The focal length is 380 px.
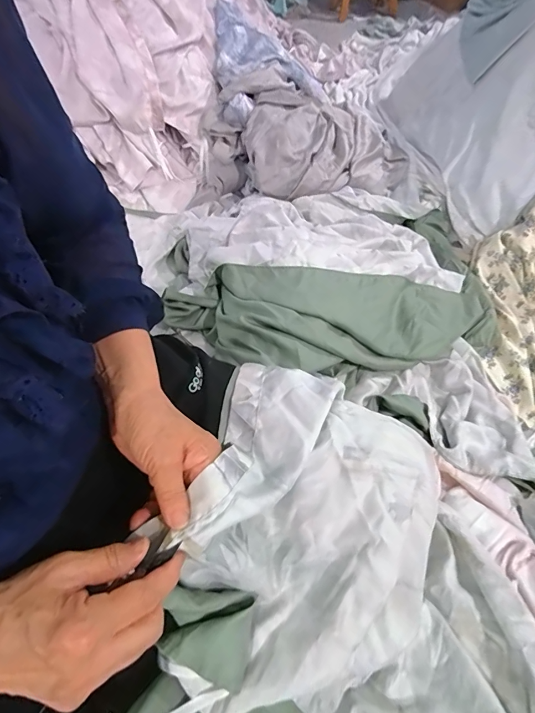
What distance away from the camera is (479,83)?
4.169 feet

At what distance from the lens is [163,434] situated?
0.299 metres

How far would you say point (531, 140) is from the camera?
1085mm

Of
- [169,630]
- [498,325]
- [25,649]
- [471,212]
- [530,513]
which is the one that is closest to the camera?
[25,649]

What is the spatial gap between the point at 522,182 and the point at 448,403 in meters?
0.702

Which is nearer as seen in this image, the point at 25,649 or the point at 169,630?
the point at 25,649

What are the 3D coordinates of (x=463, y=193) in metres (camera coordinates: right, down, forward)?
(0.609, -0.506, 1.183)

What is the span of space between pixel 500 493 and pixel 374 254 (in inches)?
22.58

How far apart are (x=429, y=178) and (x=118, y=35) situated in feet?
3.376

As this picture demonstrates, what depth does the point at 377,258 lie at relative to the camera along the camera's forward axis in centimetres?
91.6

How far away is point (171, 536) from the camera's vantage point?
0.294m

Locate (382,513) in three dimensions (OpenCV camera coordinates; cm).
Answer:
(11.0, 15.0, 36.4)

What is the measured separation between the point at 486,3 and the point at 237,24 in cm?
84.1

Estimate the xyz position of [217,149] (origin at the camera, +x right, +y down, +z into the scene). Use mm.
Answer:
(-152, -631, 1160)

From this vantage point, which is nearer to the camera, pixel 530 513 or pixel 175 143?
pixel 530 513

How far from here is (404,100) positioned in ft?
5.390

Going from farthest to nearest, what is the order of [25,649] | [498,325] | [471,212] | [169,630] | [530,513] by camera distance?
[471,212] → [498,325] → [530,513] → [169,630] → [25,649]

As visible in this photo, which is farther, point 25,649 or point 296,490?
point 296,490

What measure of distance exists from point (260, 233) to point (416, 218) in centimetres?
55.8

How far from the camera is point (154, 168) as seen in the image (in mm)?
1171

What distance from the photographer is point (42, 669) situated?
22.2cm

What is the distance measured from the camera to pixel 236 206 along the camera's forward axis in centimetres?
109.6

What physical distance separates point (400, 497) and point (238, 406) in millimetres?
183
